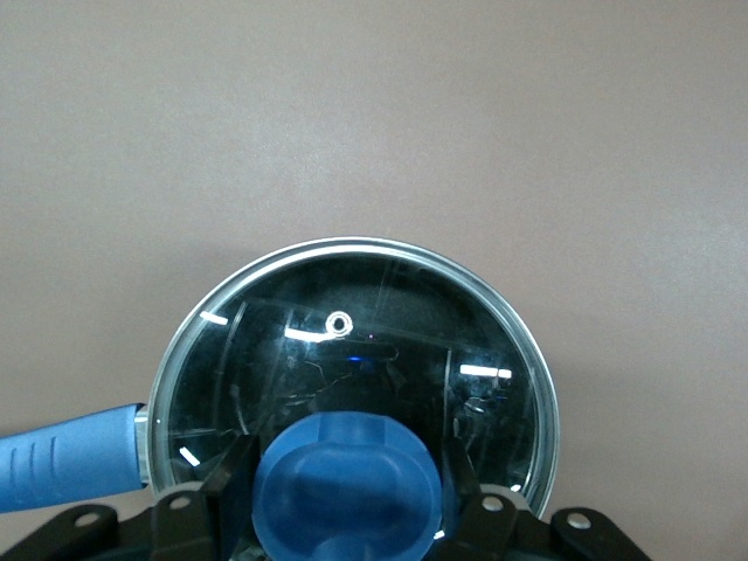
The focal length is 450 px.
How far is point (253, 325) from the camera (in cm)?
18.2
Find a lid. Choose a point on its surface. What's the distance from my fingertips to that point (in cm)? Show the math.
Where the fingertips would meet: at (349, 456), depth ~ 16.4 cm
Lid: at (341, 324), depth ~ 17.9 cm
Ahead = object depth - fingertip depth = 17.9 - 16.4 = 1.5 cm
Right of the fingertips ~ -0.4 cm
Down from the fingertips ~ -4.7 cm
Total distance = sqrt(ahead**2 + right**2 + down**2) = sqrt(1.5**2 + (-0.4)**2 + (-4.7)**2) = 4.9 cm
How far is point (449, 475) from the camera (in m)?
0.135
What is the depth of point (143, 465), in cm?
19.8
